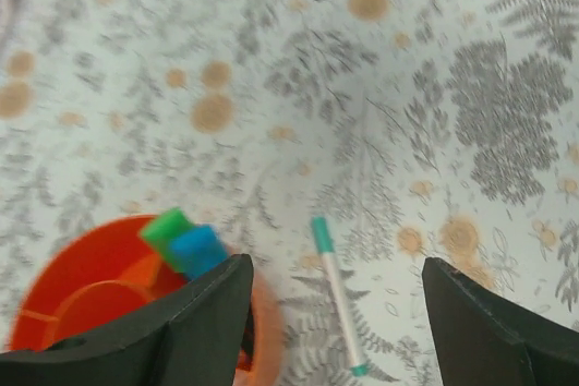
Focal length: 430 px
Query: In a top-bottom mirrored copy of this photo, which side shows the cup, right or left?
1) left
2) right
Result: 1) left
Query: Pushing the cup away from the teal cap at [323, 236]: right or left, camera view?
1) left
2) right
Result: 1) left
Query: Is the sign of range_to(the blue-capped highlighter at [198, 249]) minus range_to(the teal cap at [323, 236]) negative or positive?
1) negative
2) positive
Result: 1) negative
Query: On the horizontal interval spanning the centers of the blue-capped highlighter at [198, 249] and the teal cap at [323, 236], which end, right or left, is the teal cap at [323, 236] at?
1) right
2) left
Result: 1) right
